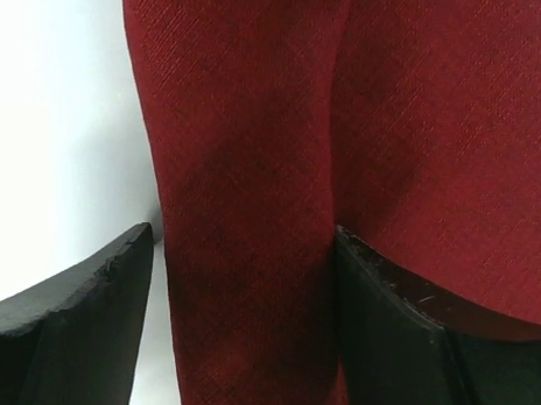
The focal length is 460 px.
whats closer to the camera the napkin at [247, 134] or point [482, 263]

the napkin at [247, 134]

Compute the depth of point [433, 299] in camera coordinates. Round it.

9 cm

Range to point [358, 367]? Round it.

11 cm

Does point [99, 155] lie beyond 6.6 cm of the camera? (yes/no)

yes

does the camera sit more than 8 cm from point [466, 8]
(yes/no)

yes

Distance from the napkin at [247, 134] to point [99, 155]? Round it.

6 cm

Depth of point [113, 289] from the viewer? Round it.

11 cm

